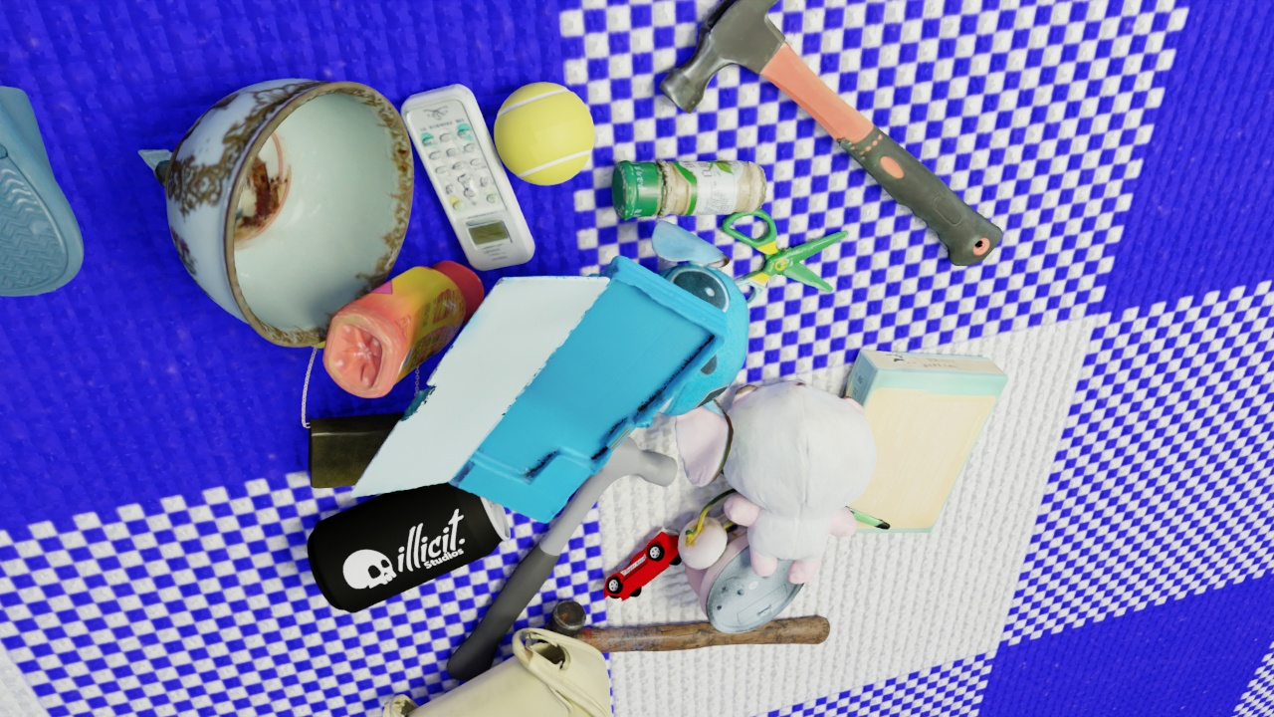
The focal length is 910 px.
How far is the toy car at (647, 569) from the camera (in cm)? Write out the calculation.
Opposite edges: (604, 594), (678, 536)
Physical size ~ 9.0 cm
Size in the image = sqrt((678 - 604)**2 + (594 - 536)**2) = 94 px
Depth = focal length * physical size / size in the image = 910 * 9.0 / 94 = 87.1 cm
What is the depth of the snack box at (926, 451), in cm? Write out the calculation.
Opposite edges: (925, 353), (925, 531)
Physical size ~ 16.9 cm
Size in the image = 531 - 353 = 178 px
Depth = focal length * physical size / size in the image = 910 * 16.9 / 178 = 86.4 cm
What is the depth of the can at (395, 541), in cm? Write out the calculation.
Opposite edges: (316, 584), (499, 505)
Physical size ~ 16.2 cm
Size in the image = sqrt((499 - 316)**2 + (584 - 505)**2) = 199 px
Depth = focal length * physical size / size in the image = 910 * 16.2 / 199 = 74.1 cm
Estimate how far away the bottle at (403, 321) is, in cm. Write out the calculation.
Opposite edges: (330, 377), (467, 266)
Physical size ~ 11.7 cm
Size in the image = sqrt((467 - 330)**2 + (377 - 266)**2) = 176 px
Depth = focal length * physical size / size in the image = 910 * 11.7 / 176 = 60.5 cm
